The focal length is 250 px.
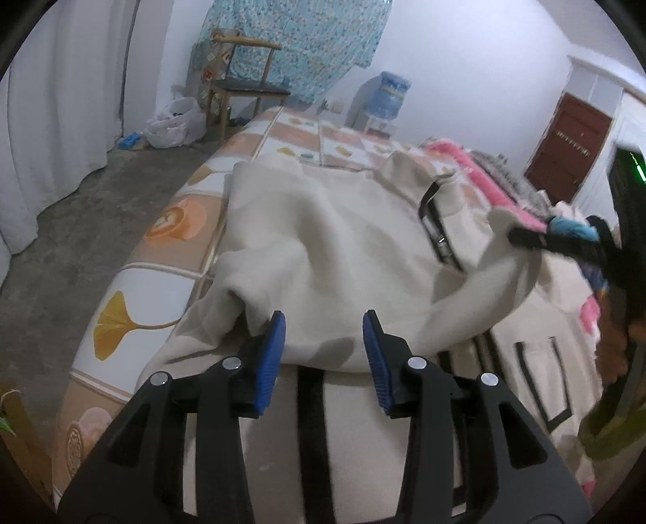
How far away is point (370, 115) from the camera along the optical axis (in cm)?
166.3

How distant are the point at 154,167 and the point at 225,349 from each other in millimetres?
1319

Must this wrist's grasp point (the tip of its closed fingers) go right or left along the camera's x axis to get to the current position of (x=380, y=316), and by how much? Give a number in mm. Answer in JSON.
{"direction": "right", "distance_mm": 41}

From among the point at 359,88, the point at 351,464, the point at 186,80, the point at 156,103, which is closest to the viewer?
the point at 351,464

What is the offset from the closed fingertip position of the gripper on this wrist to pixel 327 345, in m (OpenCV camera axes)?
(0.002, 0.017, 0.007)

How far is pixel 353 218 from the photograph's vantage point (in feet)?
0.768

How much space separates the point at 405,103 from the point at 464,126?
2.098ft

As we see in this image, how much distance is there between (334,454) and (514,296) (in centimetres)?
16.8

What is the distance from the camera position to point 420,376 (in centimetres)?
6.9

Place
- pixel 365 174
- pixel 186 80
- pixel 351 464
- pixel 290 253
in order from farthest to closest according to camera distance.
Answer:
pixel 186 80
pixel 365 174
pixel 290 253
pixel 351 464

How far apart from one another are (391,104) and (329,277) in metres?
1.916

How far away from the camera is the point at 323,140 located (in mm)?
438

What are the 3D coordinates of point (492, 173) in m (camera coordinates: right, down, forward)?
(0.564, -0.282, 0.661)

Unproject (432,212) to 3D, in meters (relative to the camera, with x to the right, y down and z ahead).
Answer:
(0.155, -0.064, 0.330)

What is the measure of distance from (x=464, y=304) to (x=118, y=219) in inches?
43.26

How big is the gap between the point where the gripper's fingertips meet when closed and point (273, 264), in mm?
49

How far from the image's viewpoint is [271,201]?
0.199 metres

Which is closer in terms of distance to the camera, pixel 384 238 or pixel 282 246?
pixel 282 246

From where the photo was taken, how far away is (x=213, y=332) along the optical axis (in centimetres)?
11.9

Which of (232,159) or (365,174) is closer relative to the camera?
(232,159)

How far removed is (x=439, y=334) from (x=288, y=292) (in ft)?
0.356

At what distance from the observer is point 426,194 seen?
31.8 centimetres

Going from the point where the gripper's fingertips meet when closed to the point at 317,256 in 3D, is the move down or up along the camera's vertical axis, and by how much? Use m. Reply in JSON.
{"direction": "up", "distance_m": 0.035}

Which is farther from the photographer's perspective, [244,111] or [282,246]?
[244,111]

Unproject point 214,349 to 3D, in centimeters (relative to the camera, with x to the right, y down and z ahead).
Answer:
(-6.2, 5.2, 12.1)

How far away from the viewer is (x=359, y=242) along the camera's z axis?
21.2 centimetres

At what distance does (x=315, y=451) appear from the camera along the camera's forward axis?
9.7 centimetres
